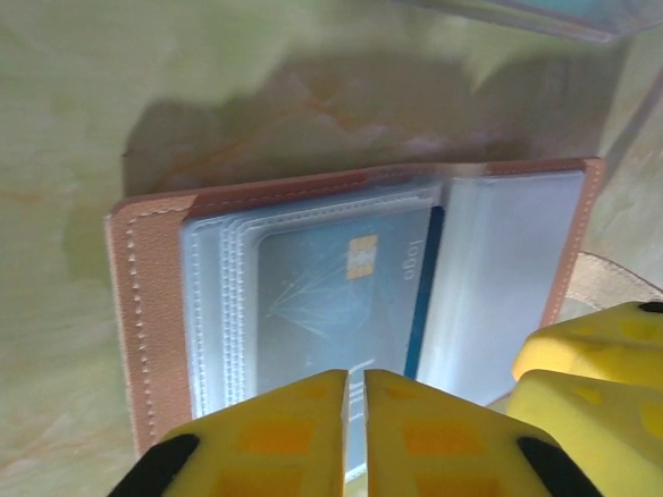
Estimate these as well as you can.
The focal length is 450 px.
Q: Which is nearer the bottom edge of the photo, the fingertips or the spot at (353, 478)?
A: The spot at (353, 478) is closer to the bottom edge than the fingertips.
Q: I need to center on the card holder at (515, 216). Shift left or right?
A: Right, as far as I can tell.
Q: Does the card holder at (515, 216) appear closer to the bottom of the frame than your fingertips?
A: No.
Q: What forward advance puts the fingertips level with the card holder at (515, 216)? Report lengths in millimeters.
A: Roughly 56 millimeters ahead of the tips.
